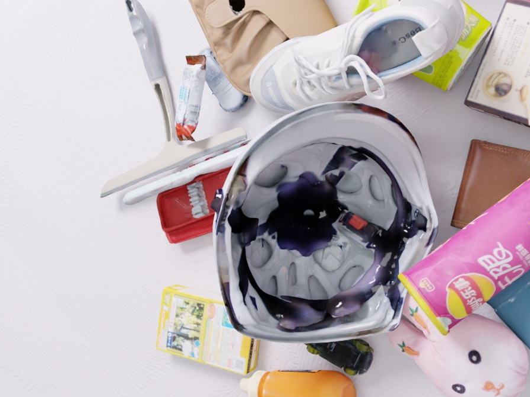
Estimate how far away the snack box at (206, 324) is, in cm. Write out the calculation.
Endpoints: (159, 314), (258, 344)
True size ≈ 13.5 cm
Size in the image = √((258 − 159)² + (344 − 314)²) = 103 px
Focal length ≈ 540 px
Depth = focal length × true size / size in the image = 540 × 13.5 / 103 = 70.8 cm
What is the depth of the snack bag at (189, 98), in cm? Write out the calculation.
Endpoints: (197, 54), (182, 140)
True size ≈ 10.6 cm
Size in the image = √((197 − 182)² + (140 − 54)²) = 87 px
Depth = focal length × true size / size in the image = 540 × 10.6 / 87 = 65.8 cm
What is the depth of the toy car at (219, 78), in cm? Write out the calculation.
Endpoints: (198, 53), (241, 108)
True size ≈ 8.8 cm
Size in the image = √((241 − 198)² + (108 − 53)²) = 70 px
Depth = focal length × true size / size in the image = 540 × 8.8 / 70 = 67.9 cm
